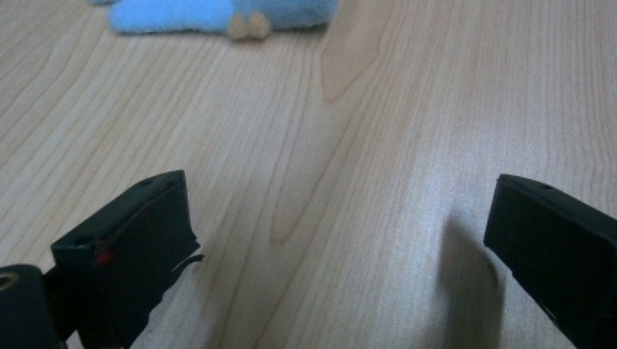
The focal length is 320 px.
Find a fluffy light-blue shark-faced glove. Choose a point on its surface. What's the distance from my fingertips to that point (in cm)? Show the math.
Where the fingertips would meet: pixel (335, 195), depth ≈ 11.4 cm
Fluffy light-blue shark-faced glove: pixel (248, 18), depth ≈ 13.4 cm
Ahead = object depth − fingertip depth = 13.4 − 11.4 = 2.0 cm
Right of the fingertips ≈ -3.5 cm
Down from the fingertips ≈ -7.4 cm
Straight-line distance = √(ahead² + right² + down²) = √(2.0² + (-3.5)² + (-7.4)²) = 8.4 cm
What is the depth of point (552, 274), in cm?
6.8
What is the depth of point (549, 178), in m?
0.109
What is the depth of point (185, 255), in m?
0.083
